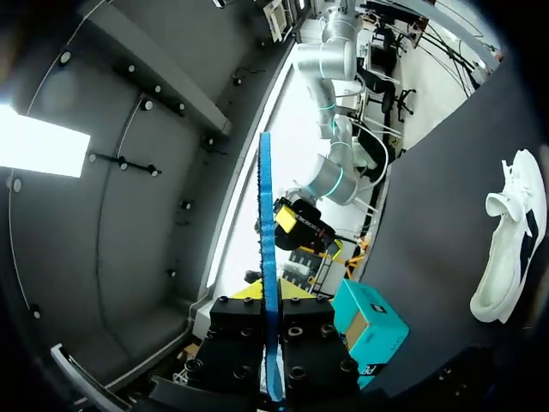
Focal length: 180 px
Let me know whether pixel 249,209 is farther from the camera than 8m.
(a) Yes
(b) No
b
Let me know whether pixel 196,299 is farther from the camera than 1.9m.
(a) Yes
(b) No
a
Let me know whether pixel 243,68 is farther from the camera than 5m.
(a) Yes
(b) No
b
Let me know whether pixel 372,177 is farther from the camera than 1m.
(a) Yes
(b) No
a
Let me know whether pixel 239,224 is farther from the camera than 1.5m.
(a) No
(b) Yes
b
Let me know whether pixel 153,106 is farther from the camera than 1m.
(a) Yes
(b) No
a
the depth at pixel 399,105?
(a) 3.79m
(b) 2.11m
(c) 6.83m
b
